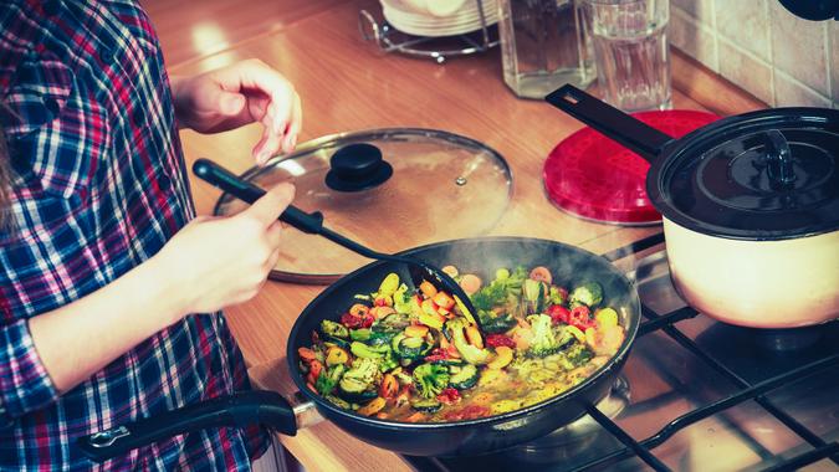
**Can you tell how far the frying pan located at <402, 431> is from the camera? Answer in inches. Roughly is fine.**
Estimated at 53 inches.

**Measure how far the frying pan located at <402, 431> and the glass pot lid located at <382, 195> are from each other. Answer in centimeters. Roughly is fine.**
Straight line: 50 centimeters.

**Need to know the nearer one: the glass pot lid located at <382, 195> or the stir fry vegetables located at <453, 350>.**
Should be the stir fry vegetables.

